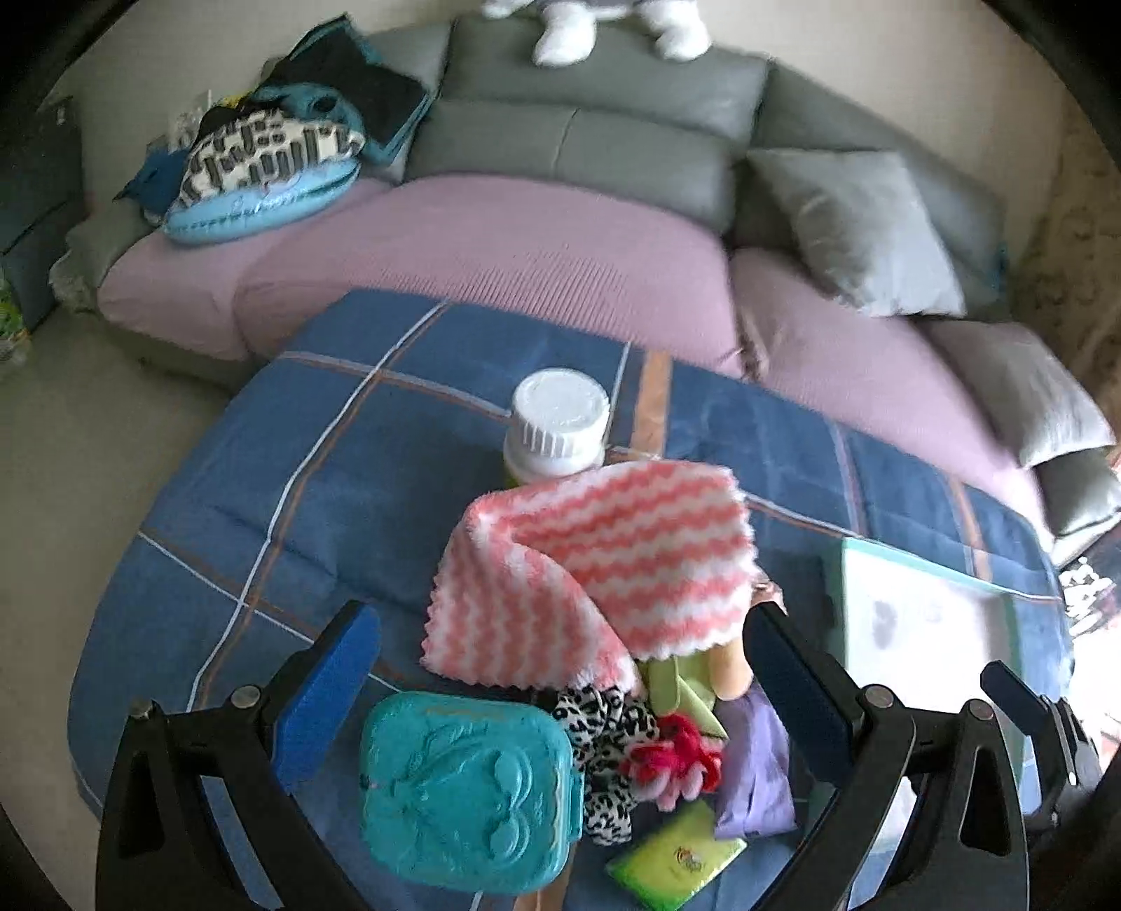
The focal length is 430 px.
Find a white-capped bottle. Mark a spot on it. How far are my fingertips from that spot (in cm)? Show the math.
Where the fingertips would meet: at (557, 595), depth ~ 13.1 cm
White-capped bottle: at (558, 432), depth ~ 20.3 cm
Ahead = object depth - fingertip depth = 20.3 - 13.1 = 7.2 cm
Right of the fingertips ~ 0.0 cm
Down from the fingertips ~ -5.9 cm
Straight-line distance = sqrt(ahead**2 + right**2 + down**2) = sqrt(7.2**2 + 0.0**2 + (-5.9)**2) = 9.3 cm
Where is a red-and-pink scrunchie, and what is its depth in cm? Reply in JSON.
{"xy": [673, 761], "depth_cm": 15.8}
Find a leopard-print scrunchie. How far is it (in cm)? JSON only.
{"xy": [607, 736], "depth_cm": 17.6}
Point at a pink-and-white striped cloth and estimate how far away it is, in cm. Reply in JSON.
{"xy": [603, 582], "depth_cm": 20.9}
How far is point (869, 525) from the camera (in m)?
0.306
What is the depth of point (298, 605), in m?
0.219
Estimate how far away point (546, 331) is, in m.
0.398
